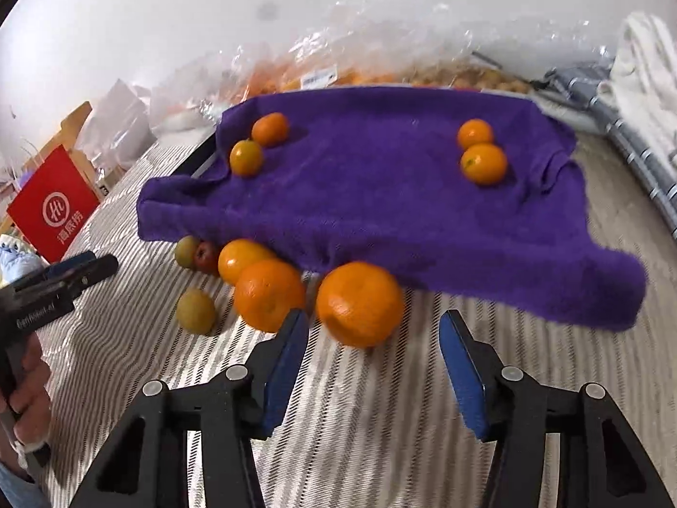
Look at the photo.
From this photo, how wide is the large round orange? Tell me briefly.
Best guess: 38 mm.
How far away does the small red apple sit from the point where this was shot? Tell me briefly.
Close to 178 mm.
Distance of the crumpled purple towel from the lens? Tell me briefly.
That's 201 mm.
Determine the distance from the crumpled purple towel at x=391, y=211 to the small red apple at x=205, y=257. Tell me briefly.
Roughly 131 mm.
